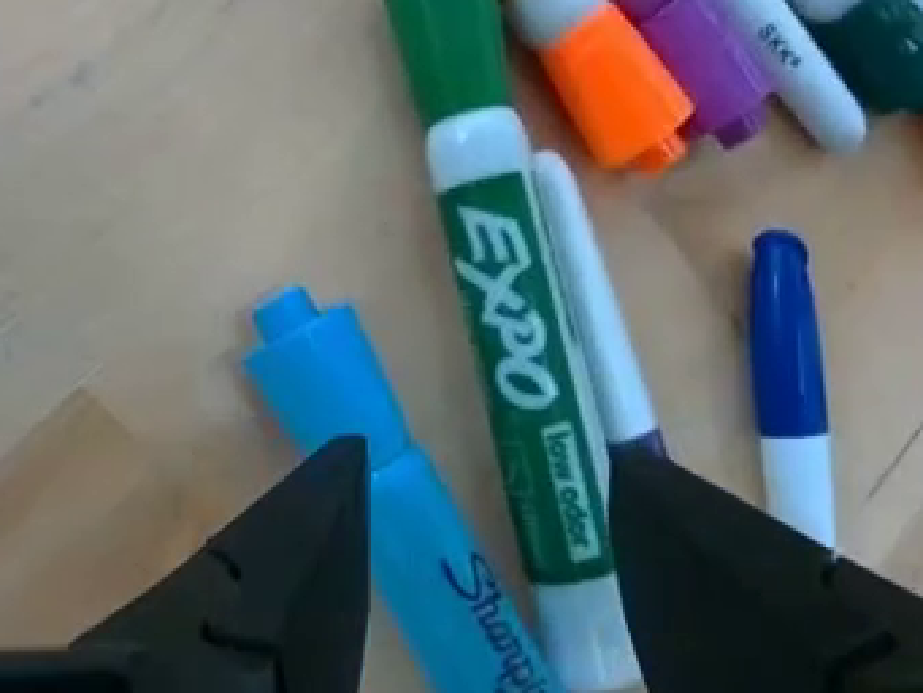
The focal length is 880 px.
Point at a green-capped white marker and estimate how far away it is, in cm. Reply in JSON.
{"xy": [442, 4], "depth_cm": 13.5}
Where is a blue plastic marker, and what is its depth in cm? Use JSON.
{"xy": [783, 309], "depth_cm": 16.1}
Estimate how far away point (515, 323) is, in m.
0.134
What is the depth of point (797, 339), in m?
0.161
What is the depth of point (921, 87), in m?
0.173
